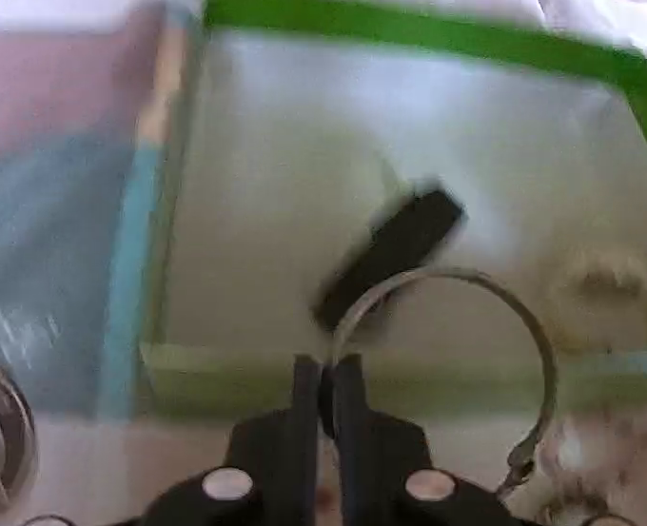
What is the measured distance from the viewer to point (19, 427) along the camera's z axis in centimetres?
22.2

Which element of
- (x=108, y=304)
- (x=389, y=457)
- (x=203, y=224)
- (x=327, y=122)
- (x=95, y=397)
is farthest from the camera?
(x=327, y=122)

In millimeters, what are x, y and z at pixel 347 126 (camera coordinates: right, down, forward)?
(14, -79, 334)

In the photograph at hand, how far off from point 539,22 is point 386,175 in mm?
240

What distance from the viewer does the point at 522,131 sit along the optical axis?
35.7cm

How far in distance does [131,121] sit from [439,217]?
0.182 m

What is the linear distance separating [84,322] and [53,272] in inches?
1.21

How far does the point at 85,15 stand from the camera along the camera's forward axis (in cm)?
35.6

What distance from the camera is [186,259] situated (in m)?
0.272

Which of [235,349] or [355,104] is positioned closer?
[235,349]

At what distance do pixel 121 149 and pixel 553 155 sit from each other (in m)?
0.262

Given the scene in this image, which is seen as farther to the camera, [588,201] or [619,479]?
[588,201]

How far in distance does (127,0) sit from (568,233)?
1.096 ft

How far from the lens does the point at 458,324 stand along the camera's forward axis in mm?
283

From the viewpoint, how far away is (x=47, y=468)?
0.217m

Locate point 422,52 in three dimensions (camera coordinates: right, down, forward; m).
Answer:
(0.057, -0.120, 0.317)

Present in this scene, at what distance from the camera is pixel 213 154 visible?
1.008 feet

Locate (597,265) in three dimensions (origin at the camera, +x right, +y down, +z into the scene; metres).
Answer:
(0.136, 0.003, 0.271)

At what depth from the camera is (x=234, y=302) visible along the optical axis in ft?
0.873

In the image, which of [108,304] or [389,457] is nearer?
[389,457]

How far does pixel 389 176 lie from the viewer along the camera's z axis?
1.056 feet

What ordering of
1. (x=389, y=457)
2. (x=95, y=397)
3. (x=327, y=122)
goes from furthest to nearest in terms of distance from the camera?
(x=327, y=122)
(x=95, y=397)
(x=389, y=457)

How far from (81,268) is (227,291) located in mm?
72
